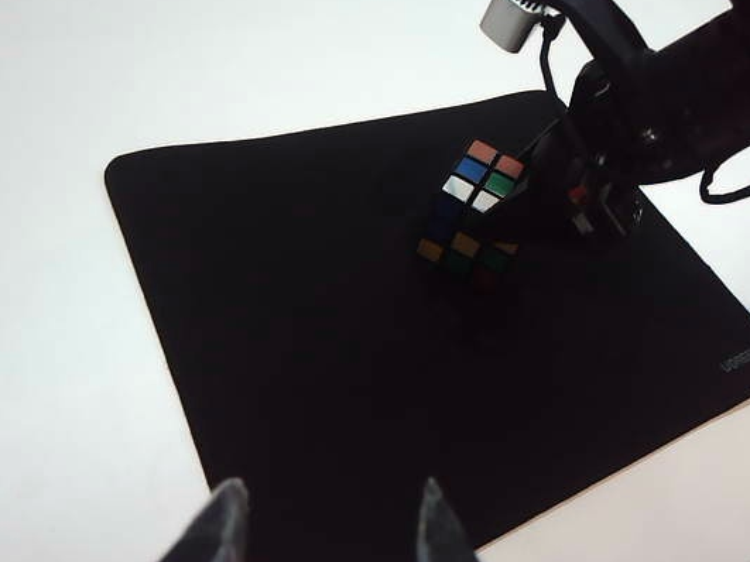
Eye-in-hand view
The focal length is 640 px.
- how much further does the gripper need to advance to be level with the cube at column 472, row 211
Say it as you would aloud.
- twenty-seven centimetres
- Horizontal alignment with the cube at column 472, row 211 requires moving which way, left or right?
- right
